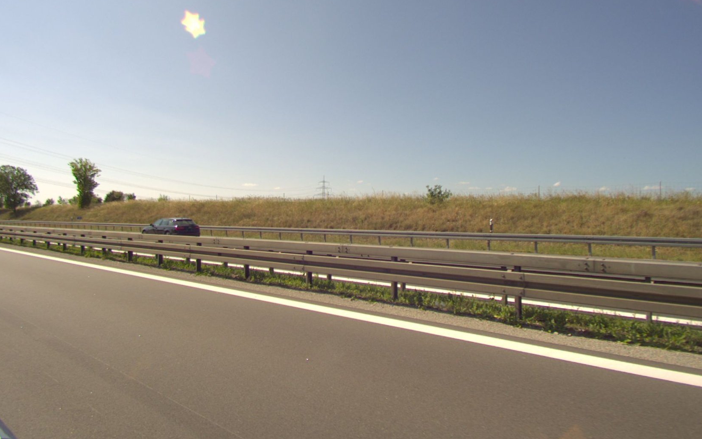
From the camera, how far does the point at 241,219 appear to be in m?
36.5

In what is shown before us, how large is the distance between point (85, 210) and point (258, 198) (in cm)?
3592

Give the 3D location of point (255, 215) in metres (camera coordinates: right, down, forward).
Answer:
(-8.16, -0.32, 35.96)

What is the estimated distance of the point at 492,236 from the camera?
19700 millimetres

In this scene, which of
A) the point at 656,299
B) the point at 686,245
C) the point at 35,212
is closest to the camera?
the point at 656,299

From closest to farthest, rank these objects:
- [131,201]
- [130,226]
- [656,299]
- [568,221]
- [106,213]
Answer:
1. [656,299]
2. [568,221]
3. [130,226]
4. [106,213]
5. [131,201]

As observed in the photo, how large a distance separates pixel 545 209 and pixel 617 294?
19.5 metres

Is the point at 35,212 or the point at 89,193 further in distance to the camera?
the point at 35,212

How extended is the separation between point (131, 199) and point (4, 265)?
52893 millimetres

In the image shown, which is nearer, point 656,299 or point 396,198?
point 656,299

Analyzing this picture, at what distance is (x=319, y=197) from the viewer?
3541cm

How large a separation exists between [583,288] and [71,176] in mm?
74228

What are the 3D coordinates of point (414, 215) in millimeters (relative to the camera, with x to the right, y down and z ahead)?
(3979, -247, 27270)

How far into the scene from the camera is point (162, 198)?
55.1 metres

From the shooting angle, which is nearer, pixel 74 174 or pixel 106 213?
pixel 106 213

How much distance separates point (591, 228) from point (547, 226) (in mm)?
1932

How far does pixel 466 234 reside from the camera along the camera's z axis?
2039cm

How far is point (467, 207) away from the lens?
2601cm

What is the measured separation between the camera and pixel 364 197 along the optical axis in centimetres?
3530

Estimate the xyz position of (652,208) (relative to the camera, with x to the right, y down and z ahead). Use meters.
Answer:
(14.06, -0.54, 20.74)

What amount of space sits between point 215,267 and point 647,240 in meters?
15.3

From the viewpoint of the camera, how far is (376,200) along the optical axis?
33.8 m

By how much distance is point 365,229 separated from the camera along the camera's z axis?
27665mm
